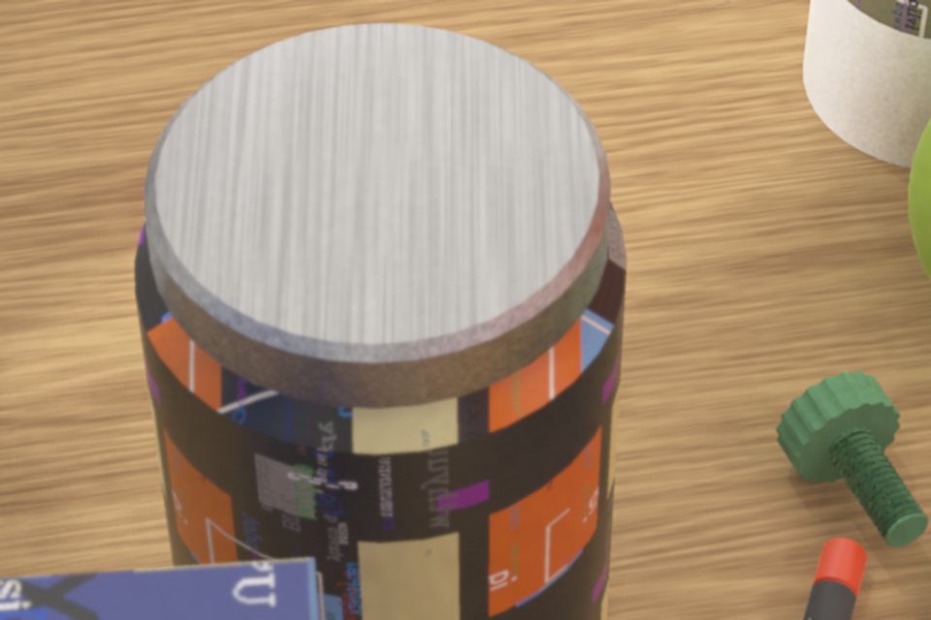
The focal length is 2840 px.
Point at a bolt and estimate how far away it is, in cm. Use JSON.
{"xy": [852, 449], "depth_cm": 57.2}
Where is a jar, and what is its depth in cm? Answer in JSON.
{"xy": [388, 326], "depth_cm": 42.8}
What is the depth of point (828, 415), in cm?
56.9
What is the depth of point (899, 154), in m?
0.64
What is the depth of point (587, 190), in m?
0.45
